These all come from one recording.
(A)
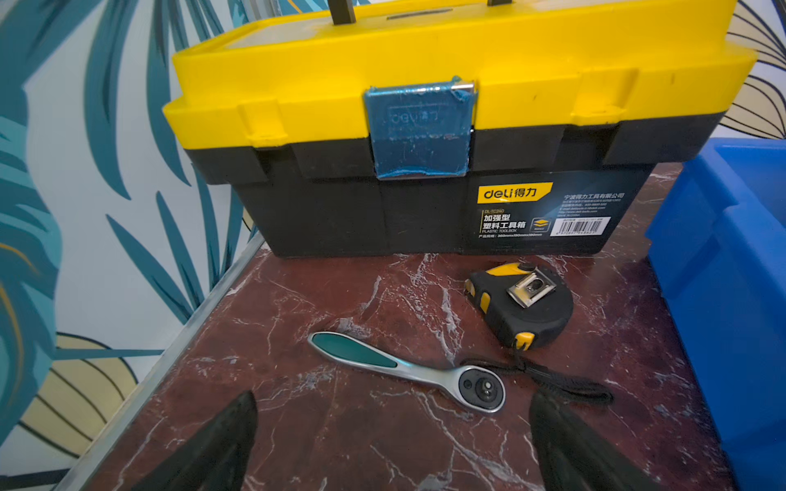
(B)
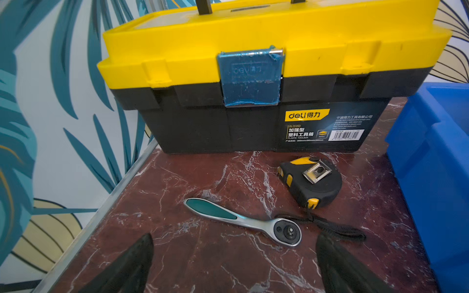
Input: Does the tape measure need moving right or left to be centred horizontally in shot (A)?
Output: left
